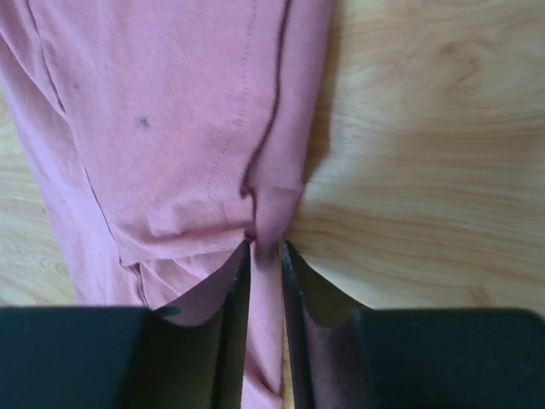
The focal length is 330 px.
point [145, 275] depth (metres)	0.214
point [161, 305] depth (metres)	0.213
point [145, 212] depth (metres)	0.185
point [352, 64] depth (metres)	0.104
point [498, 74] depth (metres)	0.085
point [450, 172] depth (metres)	0.100
